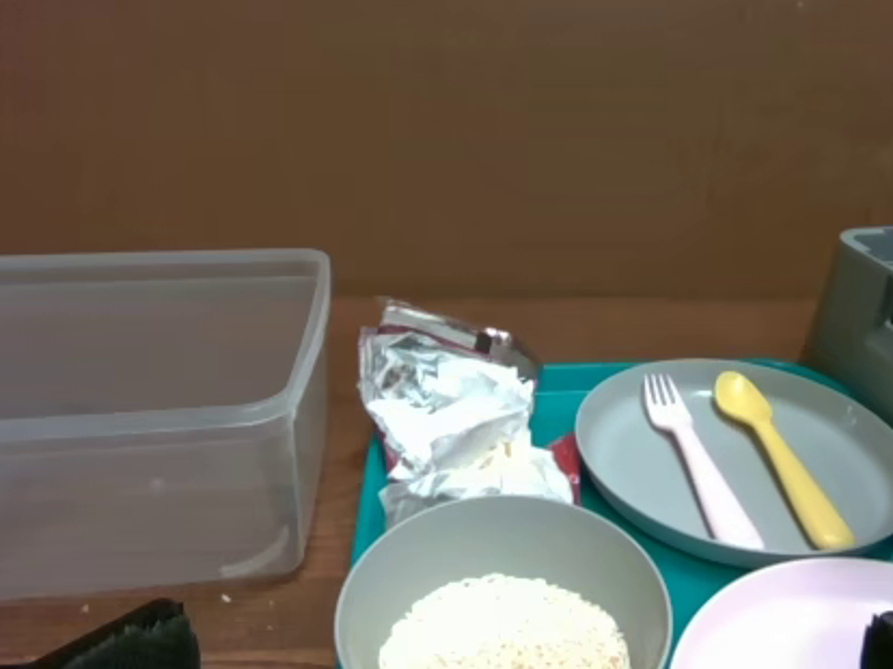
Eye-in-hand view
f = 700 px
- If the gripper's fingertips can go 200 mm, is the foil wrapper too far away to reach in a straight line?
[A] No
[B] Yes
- [B] Yes
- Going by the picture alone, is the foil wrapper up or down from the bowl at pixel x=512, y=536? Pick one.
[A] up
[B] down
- [A] up
